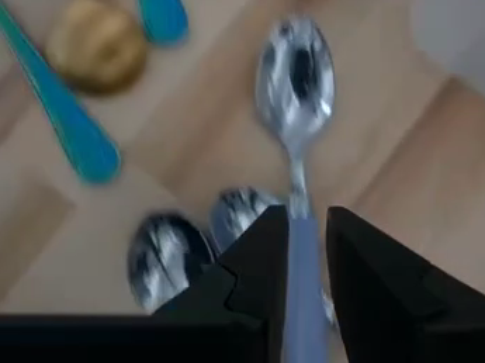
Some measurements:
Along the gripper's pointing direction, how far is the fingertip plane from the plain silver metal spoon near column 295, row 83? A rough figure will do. about 3in
